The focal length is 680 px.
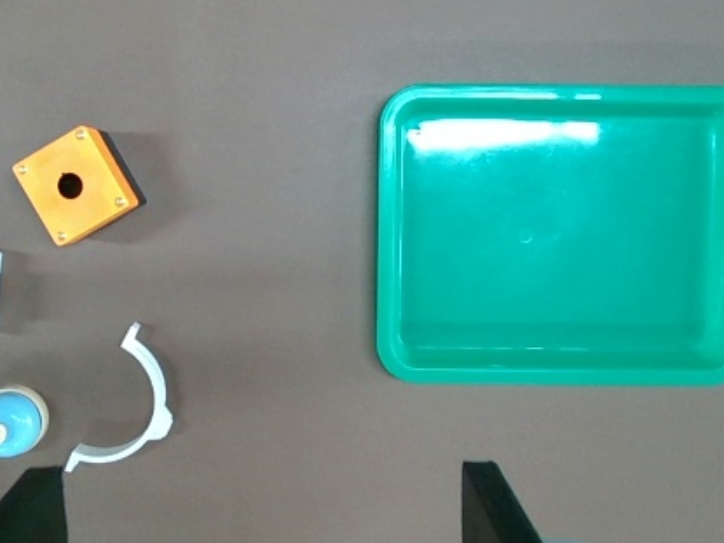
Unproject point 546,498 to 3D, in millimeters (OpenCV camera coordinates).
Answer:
(174, 215, 670)

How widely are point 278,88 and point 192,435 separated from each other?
0.336 m

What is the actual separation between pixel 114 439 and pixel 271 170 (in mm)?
298

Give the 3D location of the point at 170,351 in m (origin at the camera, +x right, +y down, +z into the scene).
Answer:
(-0.182, 0.076, 0.630)

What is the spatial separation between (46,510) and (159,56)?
53.1 cm

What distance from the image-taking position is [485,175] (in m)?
0.625

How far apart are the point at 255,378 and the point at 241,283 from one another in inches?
3.56

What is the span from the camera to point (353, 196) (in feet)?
2.037

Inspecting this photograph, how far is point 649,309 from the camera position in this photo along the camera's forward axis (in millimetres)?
651

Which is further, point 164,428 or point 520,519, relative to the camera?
point 164,428

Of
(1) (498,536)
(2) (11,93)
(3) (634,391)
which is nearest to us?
(1) (498,536)

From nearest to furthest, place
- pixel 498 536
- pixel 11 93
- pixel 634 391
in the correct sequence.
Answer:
pixel 498 536 < pixel 11 93 < pixel 634 391

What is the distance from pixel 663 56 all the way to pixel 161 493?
0.620 m

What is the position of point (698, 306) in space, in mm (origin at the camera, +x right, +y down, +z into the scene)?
(311, 31, 653)

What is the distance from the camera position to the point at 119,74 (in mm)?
593

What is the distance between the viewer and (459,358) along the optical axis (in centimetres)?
63.2

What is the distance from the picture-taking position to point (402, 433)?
65.3 cm

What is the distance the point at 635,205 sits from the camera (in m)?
0.637

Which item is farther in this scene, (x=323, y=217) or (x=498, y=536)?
(x=323, y=217)

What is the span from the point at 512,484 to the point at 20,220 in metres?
0.527

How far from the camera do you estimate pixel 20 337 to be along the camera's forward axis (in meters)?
0.620

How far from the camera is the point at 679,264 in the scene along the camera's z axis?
647mm
